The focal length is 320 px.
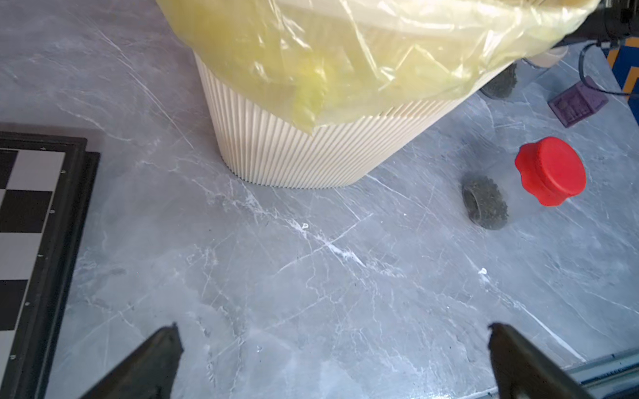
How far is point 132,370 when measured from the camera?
0.082m

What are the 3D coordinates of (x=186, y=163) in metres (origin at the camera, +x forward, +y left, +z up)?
(0.378, 0.151, 0.041)

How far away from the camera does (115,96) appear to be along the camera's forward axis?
379mm

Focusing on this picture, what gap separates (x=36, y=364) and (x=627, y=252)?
75.3 centimetres

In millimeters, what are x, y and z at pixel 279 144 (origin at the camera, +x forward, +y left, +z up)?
(268, 33, 44)

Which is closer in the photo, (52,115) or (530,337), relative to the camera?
(52,115)

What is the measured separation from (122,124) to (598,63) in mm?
863

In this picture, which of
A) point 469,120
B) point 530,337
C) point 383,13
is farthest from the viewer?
point 469,120

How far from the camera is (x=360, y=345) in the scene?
0.373 meters

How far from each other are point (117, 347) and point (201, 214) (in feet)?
0.433

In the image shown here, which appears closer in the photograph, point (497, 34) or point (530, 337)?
point (497, 34)

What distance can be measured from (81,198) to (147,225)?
0.065 metres

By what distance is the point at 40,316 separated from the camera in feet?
0.952

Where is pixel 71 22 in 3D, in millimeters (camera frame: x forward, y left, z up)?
(388, 299, 202)

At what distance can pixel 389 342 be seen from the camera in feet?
1.249

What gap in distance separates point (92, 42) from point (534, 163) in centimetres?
52.7

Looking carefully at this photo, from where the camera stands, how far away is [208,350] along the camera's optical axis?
0.340 m

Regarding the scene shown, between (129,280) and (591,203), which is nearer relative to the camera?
(129,280)

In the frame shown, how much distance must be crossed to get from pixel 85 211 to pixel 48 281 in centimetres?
7.2

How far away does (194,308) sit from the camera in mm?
346

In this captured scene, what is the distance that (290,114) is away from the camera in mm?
160

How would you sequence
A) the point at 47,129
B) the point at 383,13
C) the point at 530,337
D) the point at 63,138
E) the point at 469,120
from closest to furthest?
the point at 383,13 < the point at 63,138 < the point at 47,129 < the point at 530,337 < the point at 469,120

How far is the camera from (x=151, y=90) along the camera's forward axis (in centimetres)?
39.0
